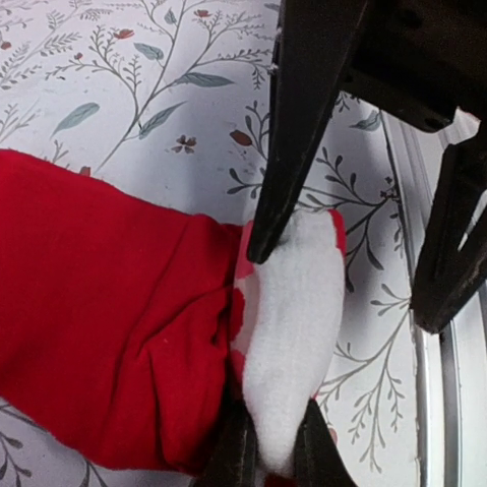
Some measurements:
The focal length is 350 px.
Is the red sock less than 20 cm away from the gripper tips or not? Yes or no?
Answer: Yes
